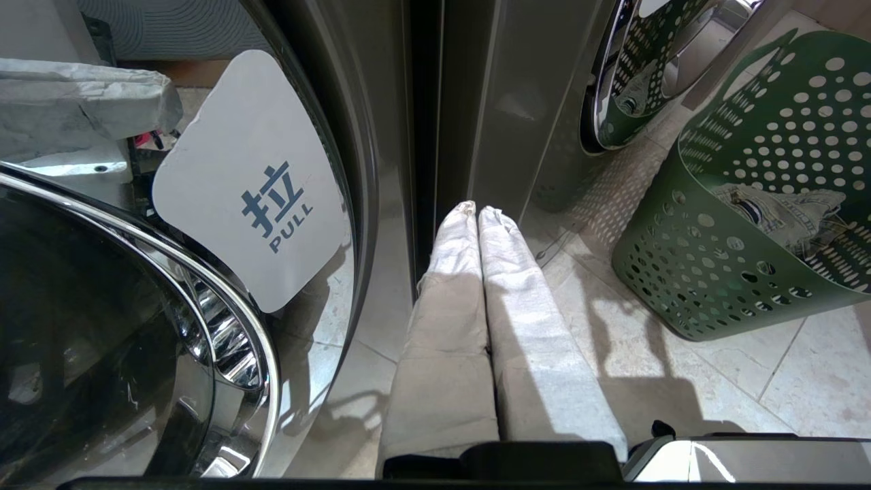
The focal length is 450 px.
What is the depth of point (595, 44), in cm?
25.8
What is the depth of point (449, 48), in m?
0.24
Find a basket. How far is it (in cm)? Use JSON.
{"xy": [715, 272], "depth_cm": 55.4}
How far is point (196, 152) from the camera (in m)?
0.12
